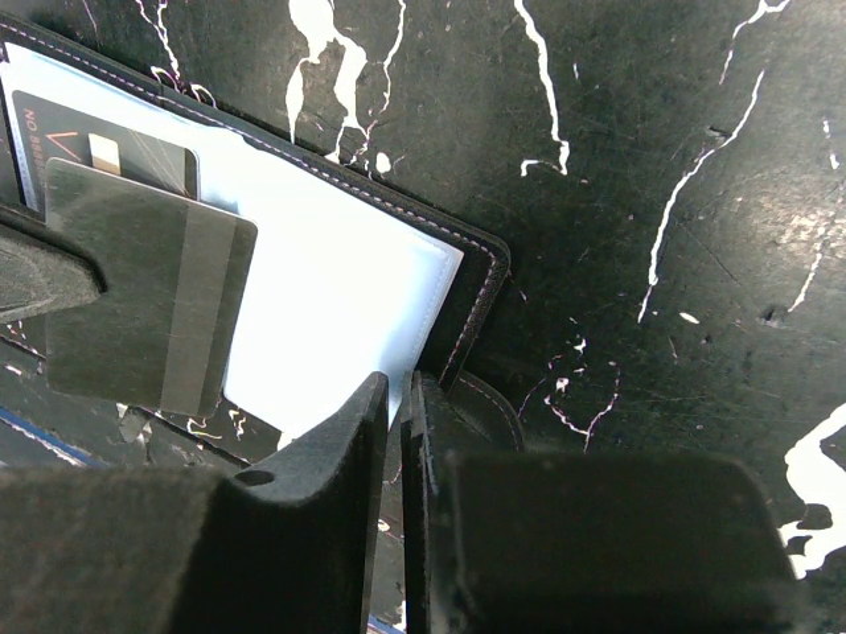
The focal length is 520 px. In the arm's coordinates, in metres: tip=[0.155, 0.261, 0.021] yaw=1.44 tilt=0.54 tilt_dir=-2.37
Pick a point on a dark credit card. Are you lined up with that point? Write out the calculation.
Dark credit card: pixel (57, 131)
Going straight down, the gripper lands at: (400, 373)
Offset right in the image ≈ -0.102 m
Offset up in the image ≈ 0.060 m
Image right, in the arm's axes = (cos(yaw), sin(yaw)) = (cos(1.44), sin(1.44)) = (0.130, 0.991)
Image up, in the arm's axes = (-sin(yaw), cos(yaw)) = (-0.991, 0.130)
Move = offset right × image right + offset up × image up = -0.102 × (0.130, 0.991) + 0.060 × (-0.991, 0.130) = (-0.073, -0.093) m
New position = tip + move = (0.155, 0.261) + (-0.073, -0.093) = (0.082, 0.168) m
Distance to move = √((-0.073)² + (-0.093)²) = 0.118 m
Lined up (within 0.02 m)? 0.118 ≥ 0.02, so no
